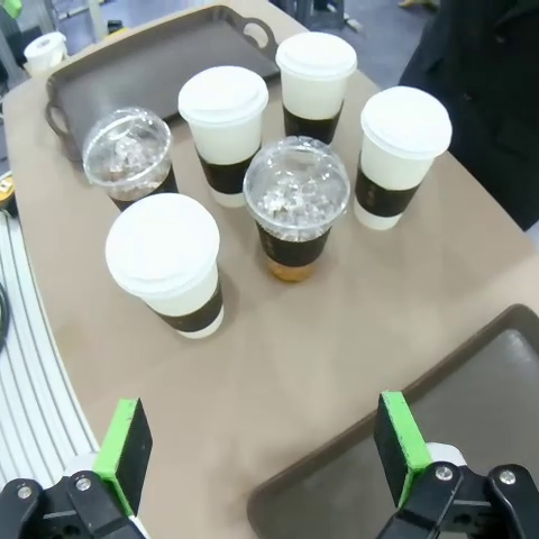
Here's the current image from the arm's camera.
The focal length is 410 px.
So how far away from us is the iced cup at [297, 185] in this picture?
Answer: about 31.7 cm
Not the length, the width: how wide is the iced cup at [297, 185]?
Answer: about 8.2 cm
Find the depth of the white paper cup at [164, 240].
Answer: about 28.9 cm
